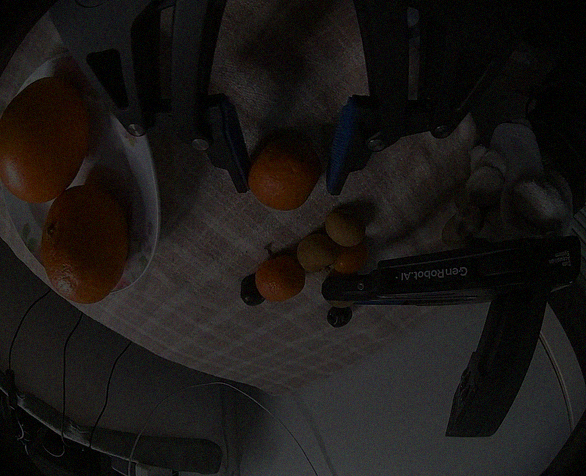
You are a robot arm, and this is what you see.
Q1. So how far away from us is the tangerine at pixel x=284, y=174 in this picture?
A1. Approx. 97mm.

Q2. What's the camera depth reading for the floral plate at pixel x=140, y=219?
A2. Approx. 112mm.

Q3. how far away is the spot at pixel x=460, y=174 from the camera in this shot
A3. Approx. 141mm.

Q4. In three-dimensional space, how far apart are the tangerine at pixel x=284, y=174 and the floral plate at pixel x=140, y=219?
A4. Approx. 89mm.

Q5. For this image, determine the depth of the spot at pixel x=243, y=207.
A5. Approx. 142mm.

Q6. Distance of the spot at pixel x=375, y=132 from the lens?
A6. Approx. 70mm.

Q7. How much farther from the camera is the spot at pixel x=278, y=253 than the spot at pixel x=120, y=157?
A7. Approx. 69mm.

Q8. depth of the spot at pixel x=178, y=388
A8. Approx. 358mm.

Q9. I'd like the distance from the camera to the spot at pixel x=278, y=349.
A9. Approx. 267mm.

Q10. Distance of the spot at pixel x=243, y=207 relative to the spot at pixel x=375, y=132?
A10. Approx. 96mm.

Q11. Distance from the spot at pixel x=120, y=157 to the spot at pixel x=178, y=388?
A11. Approx. 459mm.

